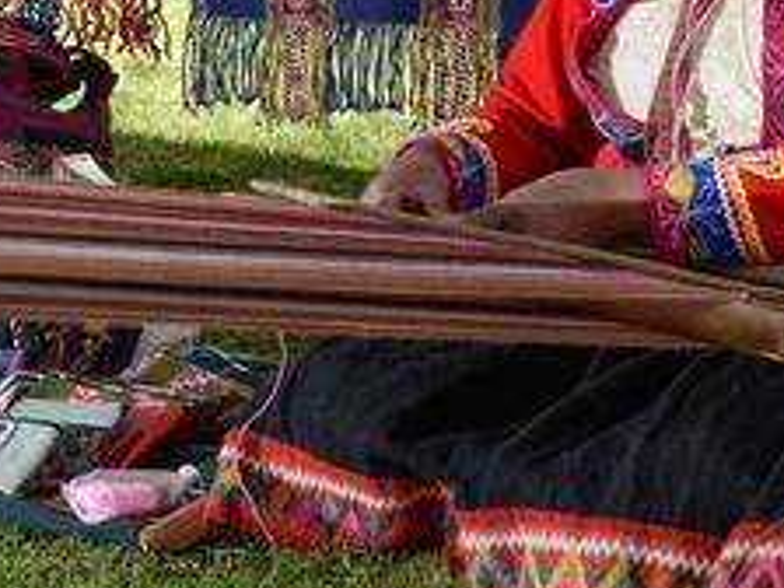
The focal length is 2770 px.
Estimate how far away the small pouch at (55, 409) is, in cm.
379.7
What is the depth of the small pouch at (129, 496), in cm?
351.4
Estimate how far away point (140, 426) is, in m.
3.705
